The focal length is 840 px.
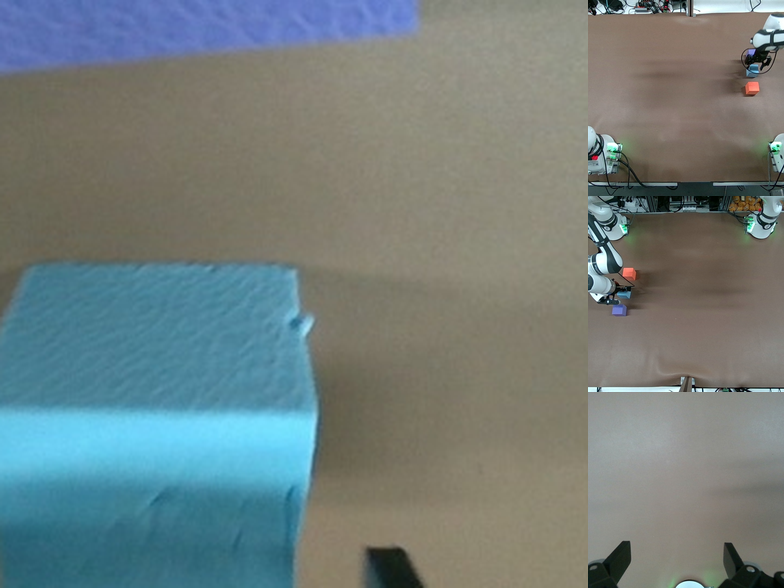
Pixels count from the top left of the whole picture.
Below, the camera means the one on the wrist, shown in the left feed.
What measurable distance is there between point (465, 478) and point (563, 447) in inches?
0.99

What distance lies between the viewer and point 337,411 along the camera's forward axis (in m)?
0.212

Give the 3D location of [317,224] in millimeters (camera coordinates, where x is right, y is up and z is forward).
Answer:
(5, 16, 189)

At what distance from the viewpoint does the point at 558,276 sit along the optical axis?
199mm

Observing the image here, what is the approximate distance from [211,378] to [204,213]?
0.154 ft

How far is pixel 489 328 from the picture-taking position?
20.4cm

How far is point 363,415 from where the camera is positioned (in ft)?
0.699

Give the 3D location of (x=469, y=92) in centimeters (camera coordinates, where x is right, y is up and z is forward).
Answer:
(3.6, 4.2, 17.8)

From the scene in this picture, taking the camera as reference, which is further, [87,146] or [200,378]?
[87,146]

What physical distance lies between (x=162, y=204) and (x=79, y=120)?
0.085 ft

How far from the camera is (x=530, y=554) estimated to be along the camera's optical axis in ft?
0.776

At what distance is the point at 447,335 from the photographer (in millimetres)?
204

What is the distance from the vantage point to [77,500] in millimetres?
147

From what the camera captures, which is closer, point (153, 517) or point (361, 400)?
point (153, 517)

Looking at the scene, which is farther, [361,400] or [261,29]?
[361,400]

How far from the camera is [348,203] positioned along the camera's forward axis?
0.615 ft

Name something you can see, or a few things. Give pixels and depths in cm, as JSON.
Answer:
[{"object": "blue block", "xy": [141, 463], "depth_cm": 14.5}]

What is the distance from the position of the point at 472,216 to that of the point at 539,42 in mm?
39
